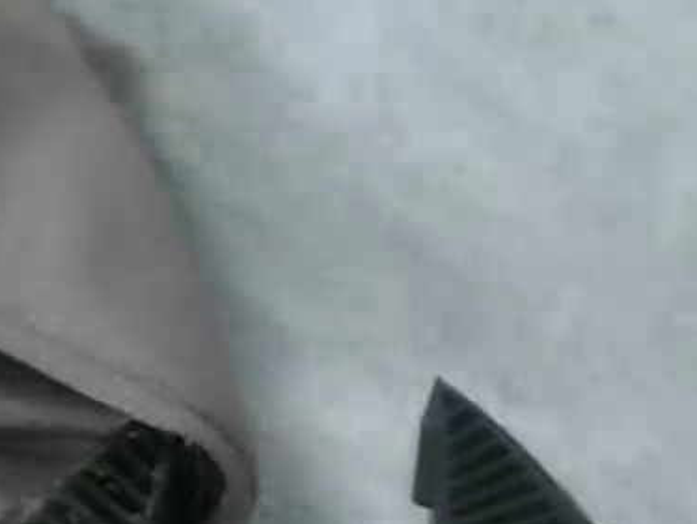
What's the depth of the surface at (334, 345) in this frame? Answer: 6.6 in.
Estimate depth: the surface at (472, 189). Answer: Somewhere near 6.3 in.
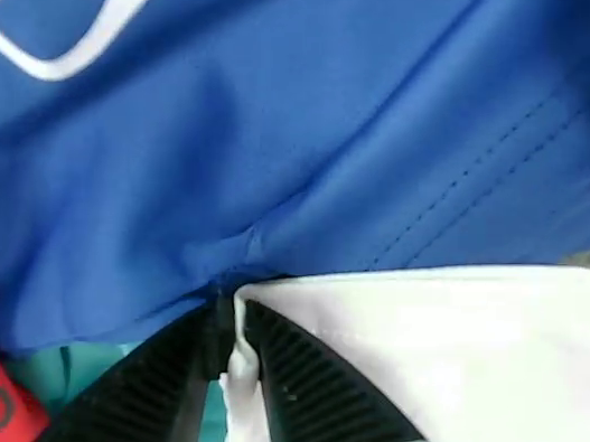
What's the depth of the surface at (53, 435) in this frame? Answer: 3.2 in.
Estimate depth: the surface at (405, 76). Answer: Somewhere near 3.8 in.
